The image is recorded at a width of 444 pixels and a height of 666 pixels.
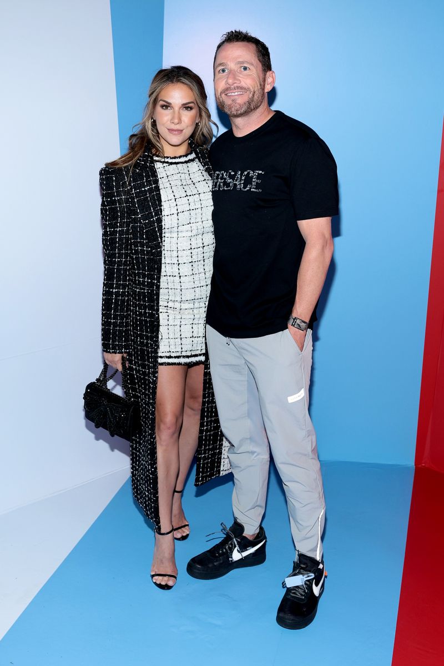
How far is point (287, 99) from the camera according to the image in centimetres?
289

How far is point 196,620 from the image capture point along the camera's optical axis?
222 centimetres

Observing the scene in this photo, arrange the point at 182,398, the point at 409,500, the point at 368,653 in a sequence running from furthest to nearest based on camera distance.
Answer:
the point at 409,500, the point at 182,398, the point at 368,653

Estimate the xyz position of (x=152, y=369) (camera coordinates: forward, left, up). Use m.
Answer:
(2.36, 0.25, -0.13)

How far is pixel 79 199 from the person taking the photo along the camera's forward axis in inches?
113

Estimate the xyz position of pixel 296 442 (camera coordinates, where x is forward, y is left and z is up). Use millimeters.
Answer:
(2217, -254, -375)

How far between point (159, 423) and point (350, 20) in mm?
1874

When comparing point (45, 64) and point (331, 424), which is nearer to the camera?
point (45, 64)

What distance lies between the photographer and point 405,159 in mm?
2859

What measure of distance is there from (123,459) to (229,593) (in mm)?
1104

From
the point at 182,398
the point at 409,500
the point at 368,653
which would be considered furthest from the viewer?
the point at 409,500

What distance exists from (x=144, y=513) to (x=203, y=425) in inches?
17.4

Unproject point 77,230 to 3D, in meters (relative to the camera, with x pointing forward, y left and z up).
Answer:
(2.89, 0.64, 0.46)

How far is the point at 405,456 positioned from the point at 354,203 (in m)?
1.27

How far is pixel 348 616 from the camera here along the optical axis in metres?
2.22

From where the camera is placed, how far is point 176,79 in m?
2.28

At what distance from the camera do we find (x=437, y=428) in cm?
312

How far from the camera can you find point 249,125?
7.13ft

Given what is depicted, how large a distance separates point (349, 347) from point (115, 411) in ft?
4.20

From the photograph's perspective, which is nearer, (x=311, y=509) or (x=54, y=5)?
(x=311, y=509)

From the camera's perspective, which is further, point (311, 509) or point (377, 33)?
point (377, 33)

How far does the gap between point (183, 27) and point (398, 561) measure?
244 centimetres

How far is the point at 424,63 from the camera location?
107 inches
